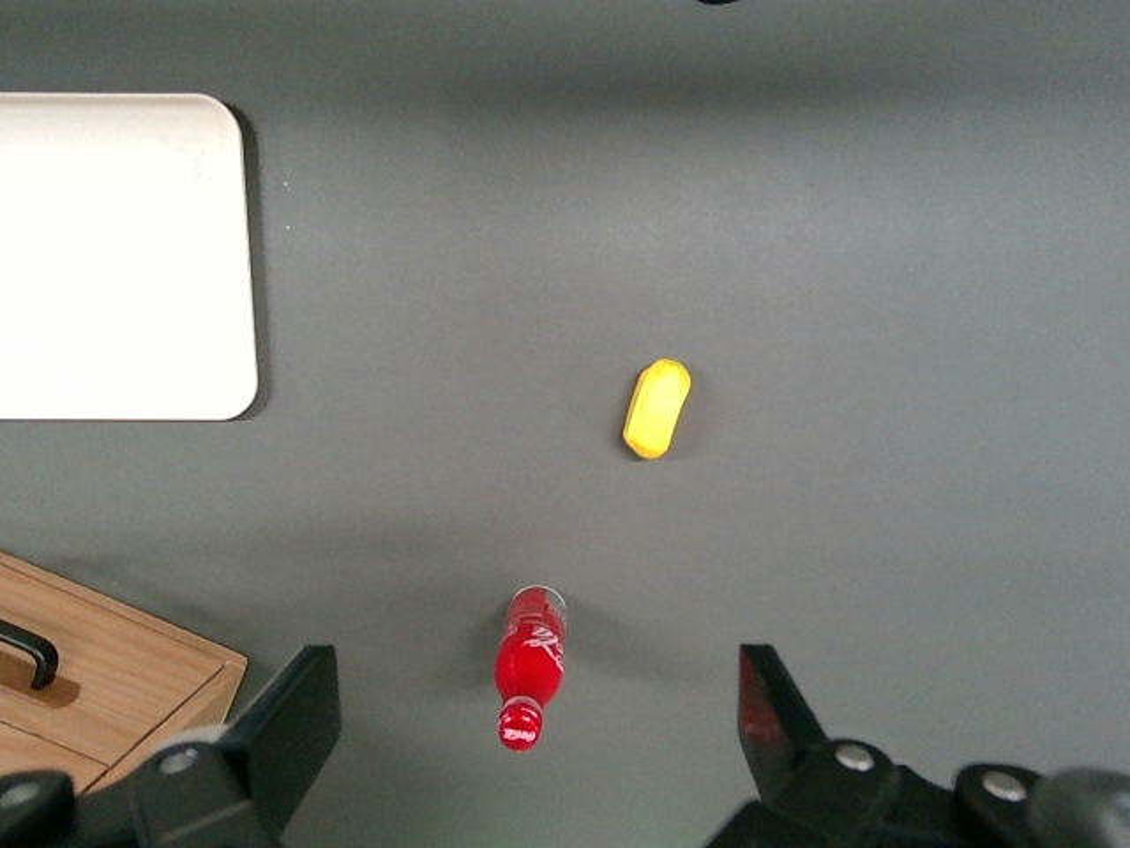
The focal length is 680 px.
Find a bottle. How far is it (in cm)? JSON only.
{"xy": [532, 652], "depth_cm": 50.9}
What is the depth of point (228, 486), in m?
0.602
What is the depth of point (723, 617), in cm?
62.8
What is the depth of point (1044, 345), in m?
0.597
